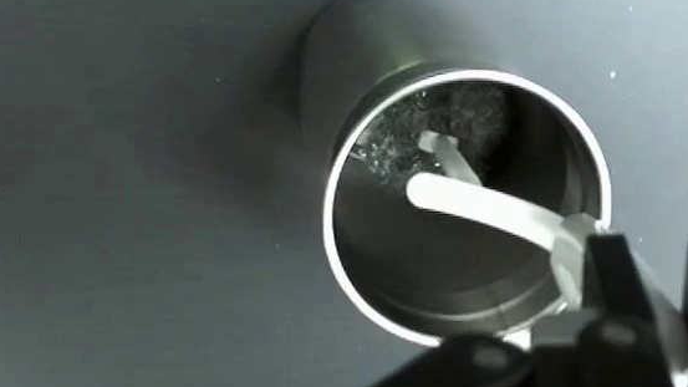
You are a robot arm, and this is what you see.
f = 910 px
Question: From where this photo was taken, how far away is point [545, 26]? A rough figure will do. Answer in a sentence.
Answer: Measured from the camera, point [545, 26] is 48 centimeters away.

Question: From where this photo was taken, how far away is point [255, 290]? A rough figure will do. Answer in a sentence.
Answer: Measured from the camera, point [255, 290] is 52 centimeters away.

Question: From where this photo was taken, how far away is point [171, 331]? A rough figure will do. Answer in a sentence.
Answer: Measured from the camera, point [171, 331] is 52 centimeters away.

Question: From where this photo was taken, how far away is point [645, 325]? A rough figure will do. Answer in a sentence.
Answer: Measured from the camera, point [645, 325] is 13 centimeters away.

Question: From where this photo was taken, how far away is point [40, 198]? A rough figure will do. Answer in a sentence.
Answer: Measured from the camera, point [40, 198] is 50 centimeters away.

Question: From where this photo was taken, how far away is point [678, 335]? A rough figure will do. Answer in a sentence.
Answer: Measured from the camera, point [678, 335] is 16 centimeters away.

